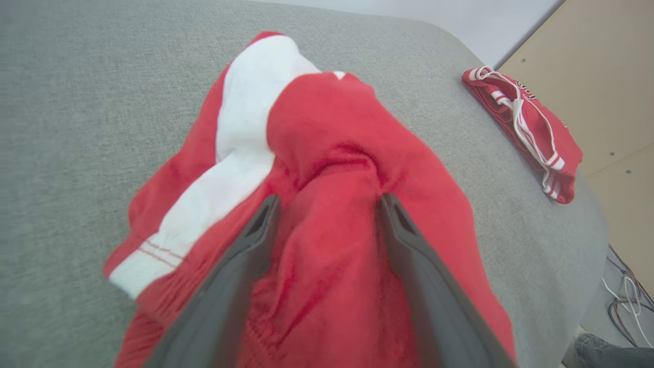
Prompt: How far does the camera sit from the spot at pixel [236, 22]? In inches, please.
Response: 9.6 inches.

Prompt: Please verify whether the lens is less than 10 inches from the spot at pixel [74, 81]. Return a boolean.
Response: True

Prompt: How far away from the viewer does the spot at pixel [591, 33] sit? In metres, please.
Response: 0.710 metres.

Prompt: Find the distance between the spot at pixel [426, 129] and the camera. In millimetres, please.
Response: 245 millimetres.

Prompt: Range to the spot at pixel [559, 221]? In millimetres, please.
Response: 276 millimetres.

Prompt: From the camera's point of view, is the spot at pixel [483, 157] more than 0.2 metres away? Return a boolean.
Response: True

